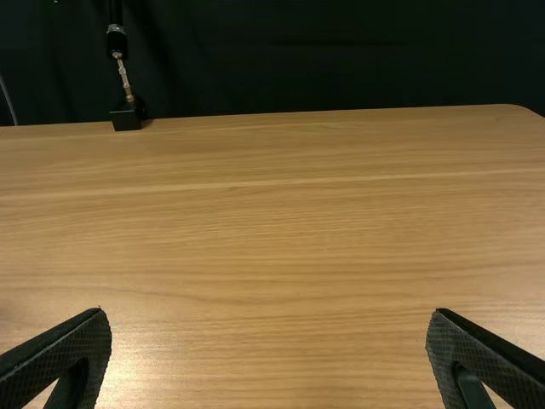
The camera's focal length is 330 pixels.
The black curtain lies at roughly 0.655 m from the camera.
